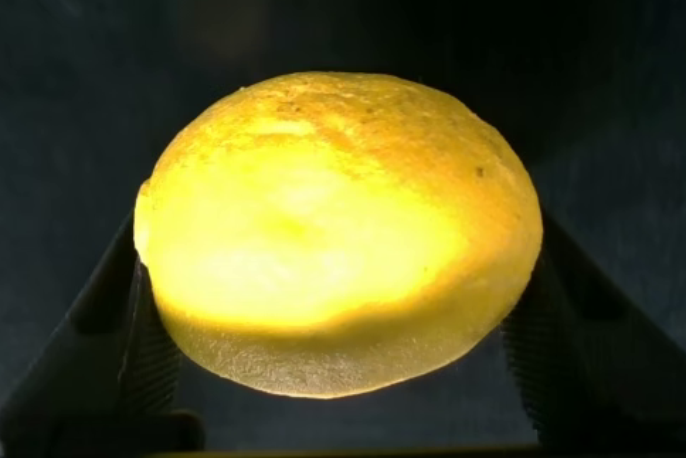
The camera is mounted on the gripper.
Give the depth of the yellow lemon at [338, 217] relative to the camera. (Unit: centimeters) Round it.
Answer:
7
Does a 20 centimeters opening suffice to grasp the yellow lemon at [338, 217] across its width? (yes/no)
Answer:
Yes
